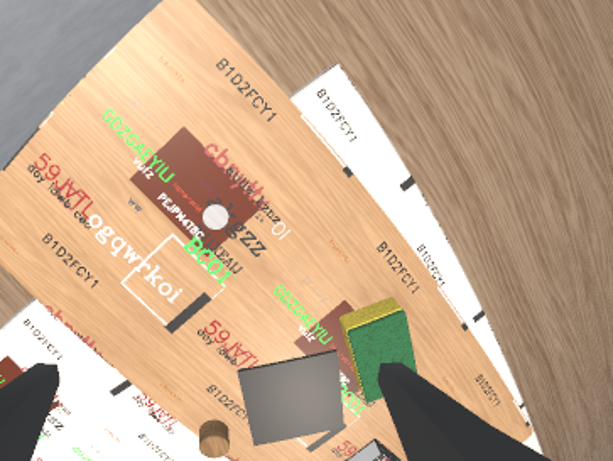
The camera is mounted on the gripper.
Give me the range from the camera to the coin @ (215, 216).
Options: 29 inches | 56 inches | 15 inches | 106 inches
15 inches
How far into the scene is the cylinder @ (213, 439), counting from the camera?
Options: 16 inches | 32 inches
16 inches
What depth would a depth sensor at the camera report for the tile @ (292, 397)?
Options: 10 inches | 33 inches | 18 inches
18 inches
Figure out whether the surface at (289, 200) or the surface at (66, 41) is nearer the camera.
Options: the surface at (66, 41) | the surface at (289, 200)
the surface at (289, 200)
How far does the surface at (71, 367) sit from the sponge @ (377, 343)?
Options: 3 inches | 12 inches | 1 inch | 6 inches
12 inches
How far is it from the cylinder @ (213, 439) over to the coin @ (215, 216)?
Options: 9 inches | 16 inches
9 inches
